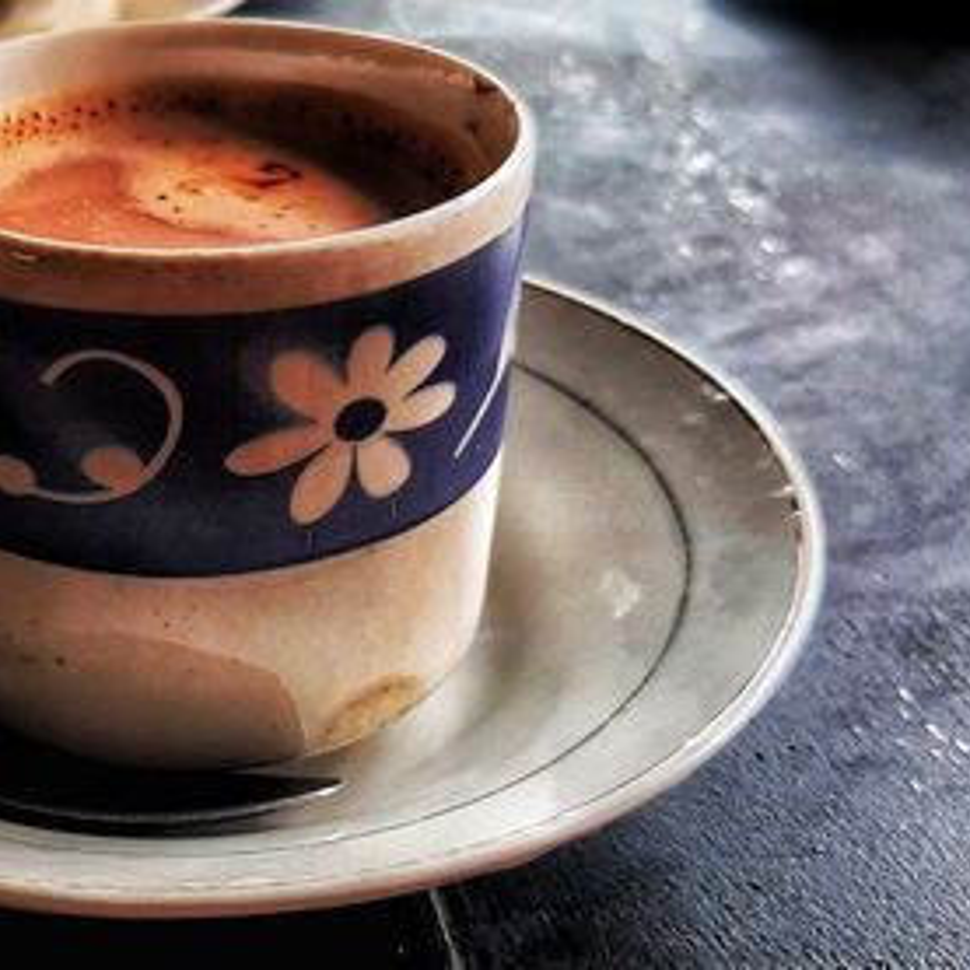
the ceramic mug seen at 190,414 z-depth	25 cm
